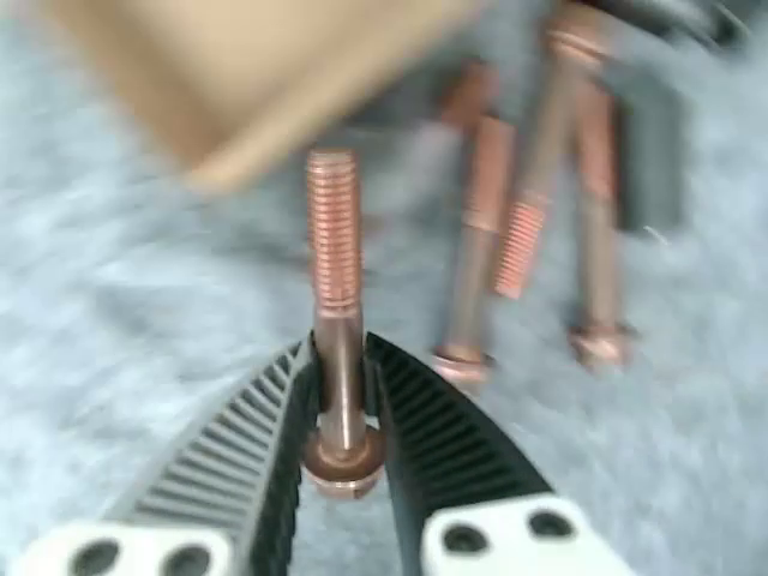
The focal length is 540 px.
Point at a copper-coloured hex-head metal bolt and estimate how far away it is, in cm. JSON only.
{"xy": [345, 449], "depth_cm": 12.2}
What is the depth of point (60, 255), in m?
0.163
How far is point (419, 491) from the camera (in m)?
0.086
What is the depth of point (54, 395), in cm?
17.2
